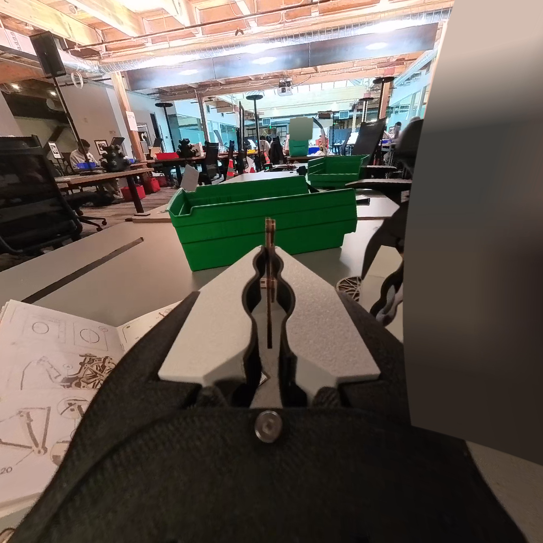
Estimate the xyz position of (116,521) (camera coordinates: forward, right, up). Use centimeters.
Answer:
(3.8, -2.6, -4.2)

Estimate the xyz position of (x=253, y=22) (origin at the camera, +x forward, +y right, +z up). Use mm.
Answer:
(4374, -350, 4787)

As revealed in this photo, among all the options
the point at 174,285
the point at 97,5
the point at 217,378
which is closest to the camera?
the point at 217,378

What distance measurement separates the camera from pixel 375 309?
20.4 cm

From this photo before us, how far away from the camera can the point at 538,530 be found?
4.25 inches

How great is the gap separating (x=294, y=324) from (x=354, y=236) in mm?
409

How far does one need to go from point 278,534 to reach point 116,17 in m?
6.944

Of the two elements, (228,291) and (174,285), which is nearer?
(228,291)

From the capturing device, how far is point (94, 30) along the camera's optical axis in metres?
4.818

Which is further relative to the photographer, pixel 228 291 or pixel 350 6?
pixel 350 6

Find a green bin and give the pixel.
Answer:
(260,223)

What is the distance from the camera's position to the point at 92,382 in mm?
167

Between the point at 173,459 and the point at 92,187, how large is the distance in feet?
21.461

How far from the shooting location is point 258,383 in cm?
18.3

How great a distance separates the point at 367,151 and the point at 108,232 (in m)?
2.036

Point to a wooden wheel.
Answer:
(349,286)

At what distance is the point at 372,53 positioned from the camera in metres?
4.746

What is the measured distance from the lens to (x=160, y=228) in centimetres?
58.7

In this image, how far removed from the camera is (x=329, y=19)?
13.539ft
